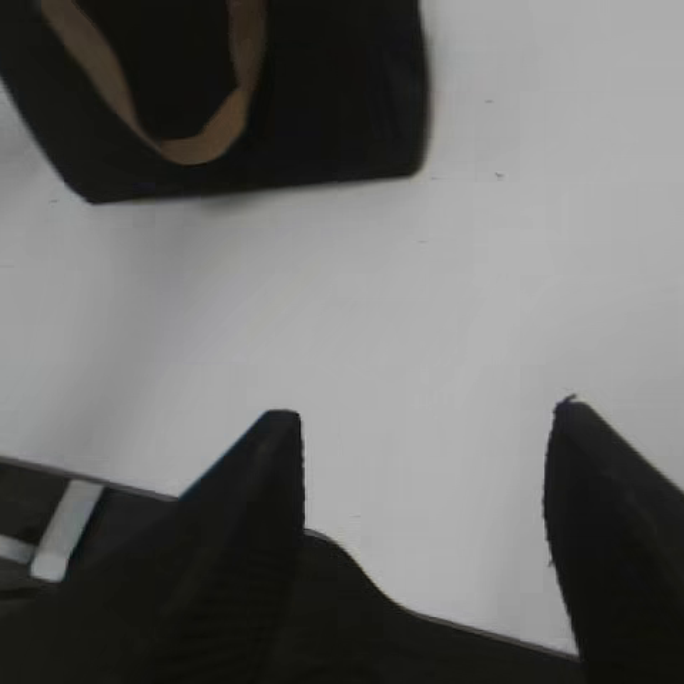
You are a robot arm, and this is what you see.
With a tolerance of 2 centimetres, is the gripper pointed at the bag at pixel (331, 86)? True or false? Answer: false
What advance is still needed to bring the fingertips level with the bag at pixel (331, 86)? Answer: 33.5 centimetres
